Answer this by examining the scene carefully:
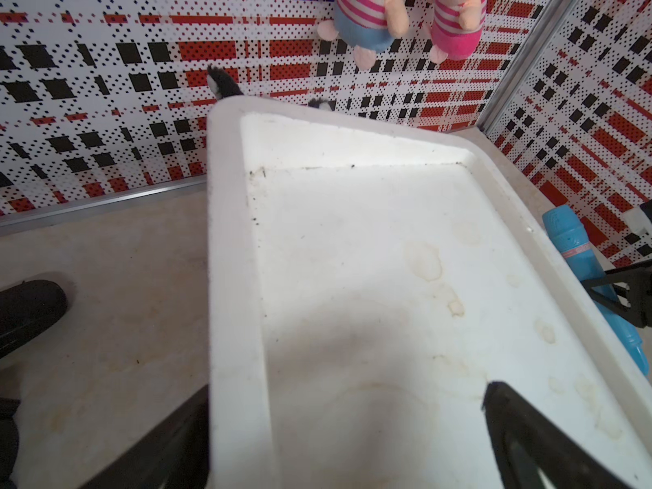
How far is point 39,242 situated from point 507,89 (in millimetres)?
912

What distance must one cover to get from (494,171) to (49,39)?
439 millimetres

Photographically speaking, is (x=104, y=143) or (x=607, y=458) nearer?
(x=607, y=458)

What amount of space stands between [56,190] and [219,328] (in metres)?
0.490

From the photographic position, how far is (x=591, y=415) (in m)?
0.120

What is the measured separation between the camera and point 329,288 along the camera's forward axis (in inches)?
4.80

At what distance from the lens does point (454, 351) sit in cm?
12.2

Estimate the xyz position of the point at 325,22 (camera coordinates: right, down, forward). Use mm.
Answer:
(1, -271, 356)

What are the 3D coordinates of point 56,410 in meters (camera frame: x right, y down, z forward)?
(-0.259, 0.150, 0.292)

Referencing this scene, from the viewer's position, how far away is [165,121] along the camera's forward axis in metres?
0.412

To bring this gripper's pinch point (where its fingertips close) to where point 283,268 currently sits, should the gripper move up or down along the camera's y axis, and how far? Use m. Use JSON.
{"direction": "up", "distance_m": 0.040}

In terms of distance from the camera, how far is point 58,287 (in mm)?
330

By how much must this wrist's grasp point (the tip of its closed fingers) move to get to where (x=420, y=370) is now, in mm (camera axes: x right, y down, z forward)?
(31, 0, 18)

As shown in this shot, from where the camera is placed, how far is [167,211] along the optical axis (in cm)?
42.8

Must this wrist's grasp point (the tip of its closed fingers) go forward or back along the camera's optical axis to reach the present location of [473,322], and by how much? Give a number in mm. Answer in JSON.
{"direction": "forward", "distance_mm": 37}

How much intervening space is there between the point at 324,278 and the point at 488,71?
0.710m

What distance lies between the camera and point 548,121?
1.893 ft

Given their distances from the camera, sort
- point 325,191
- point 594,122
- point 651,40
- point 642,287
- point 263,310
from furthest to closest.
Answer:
1. point 594,122
2. point 651,40
3. point 642,287
4. point 325,191
5. point 263,310

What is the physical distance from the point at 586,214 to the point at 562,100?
0.241 m

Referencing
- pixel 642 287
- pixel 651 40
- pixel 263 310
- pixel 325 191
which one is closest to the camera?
pixel 263 310

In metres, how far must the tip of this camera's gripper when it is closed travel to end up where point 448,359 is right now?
0.052

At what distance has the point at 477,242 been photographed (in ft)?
0.535

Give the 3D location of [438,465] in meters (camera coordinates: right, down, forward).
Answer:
(0.041, 0.075, 0.097)

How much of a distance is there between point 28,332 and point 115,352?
75mm

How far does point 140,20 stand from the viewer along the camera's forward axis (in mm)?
316

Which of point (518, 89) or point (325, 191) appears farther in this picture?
point (518, 89)

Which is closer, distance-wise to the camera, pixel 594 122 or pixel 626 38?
pixel 626 38
